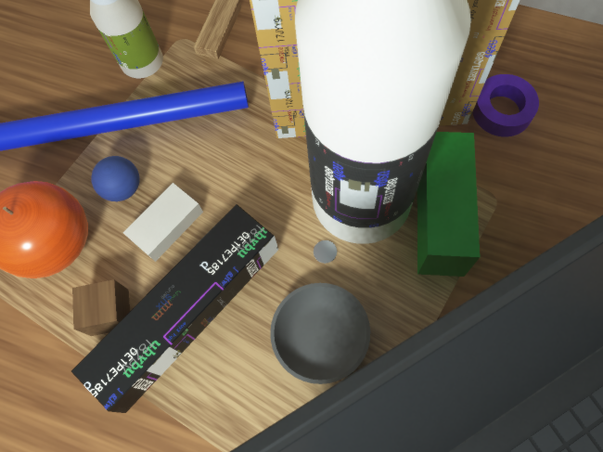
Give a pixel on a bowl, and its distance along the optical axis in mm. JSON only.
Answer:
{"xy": [320, 333], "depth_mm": 453}

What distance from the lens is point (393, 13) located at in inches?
9.40

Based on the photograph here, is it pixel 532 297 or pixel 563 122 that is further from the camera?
pixel 563 122

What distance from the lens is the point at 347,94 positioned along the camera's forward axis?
0.900 feet

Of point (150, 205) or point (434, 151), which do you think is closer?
point (434, 151)

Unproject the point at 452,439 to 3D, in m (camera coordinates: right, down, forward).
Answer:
(0.102, 0.144, 0.382)

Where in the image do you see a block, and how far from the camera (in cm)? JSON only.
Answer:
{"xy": [99, 306], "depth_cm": 44.1}

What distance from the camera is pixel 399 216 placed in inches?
17.55

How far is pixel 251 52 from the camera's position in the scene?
0.56 metres

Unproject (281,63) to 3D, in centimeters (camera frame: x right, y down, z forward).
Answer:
(-1.5, -12.1, 41.5)

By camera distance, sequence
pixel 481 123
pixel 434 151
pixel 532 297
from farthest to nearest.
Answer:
pixel 481 123 > pixel 434 151 > pixel 532 297

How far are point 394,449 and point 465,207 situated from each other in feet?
0.62

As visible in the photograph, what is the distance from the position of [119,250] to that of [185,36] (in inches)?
9.05

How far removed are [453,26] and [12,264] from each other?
1.186 feet

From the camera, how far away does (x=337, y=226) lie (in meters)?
0.46

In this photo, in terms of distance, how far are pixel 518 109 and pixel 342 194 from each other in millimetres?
233

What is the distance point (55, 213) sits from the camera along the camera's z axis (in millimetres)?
438

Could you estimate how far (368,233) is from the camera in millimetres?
456

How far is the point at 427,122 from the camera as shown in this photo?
30.9 centimetres

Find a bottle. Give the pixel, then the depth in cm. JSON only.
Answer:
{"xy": [121, 22], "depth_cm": 48.2}

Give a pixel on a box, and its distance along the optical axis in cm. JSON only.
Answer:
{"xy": [175, 311], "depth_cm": 43.1}
